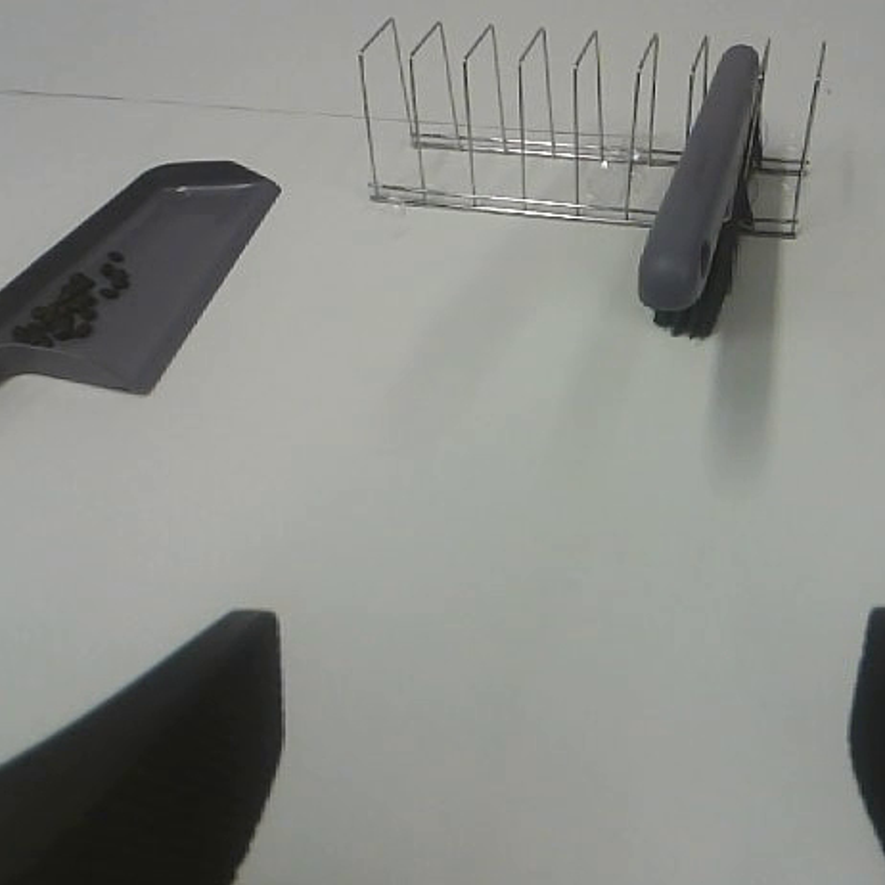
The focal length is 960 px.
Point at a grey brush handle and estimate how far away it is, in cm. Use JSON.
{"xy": [675, 263], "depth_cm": 39.7}
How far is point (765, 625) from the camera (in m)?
0.417
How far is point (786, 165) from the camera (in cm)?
69.4
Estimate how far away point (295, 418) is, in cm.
51.7
